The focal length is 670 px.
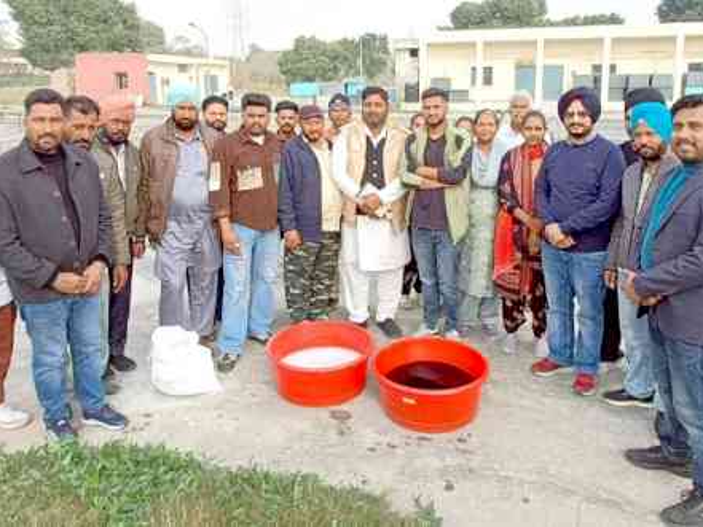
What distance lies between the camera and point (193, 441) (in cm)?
360

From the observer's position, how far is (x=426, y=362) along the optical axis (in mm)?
4043

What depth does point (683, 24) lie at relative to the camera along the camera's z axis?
29586 millimetres

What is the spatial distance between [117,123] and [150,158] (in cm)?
30

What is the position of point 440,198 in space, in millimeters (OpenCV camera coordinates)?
(611, -445, 4538)

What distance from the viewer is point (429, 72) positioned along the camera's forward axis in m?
34.2

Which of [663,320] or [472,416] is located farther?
[472,416]

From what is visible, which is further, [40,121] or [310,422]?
[310,422]

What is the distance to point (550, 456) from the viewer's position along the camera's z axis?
10.9 ft

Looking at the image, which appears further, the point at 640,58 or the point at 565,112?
the point at 640,58

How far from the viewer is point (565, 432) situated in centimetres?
356

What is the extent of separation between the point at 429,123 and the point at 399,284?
1.24 m

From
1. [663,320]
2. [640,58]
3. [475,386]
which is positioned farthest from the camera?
[640,58]

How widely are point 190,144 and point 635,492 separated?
3.25m

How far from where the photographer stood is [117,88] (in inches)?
1509

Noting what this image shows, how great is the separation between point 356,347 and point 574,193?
65.1 inches

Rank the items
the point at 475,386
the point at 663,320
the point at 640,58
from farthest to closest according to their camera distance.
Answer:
the point at 640,58 > the point at 475,386 > the point at 663,320

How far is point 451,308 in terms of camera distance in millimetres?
4856

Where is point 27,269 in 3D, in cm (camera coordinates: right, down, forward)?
(-147, 3, 315)

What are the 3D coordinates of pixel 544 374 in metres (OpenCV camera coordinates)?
(1.25, 0.72, 4.28)

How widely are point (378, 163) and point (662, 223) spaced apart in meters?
2.33

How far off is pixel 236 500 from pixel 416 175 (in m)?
2.49

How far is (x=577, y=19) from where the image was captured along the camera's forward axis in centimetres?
5363
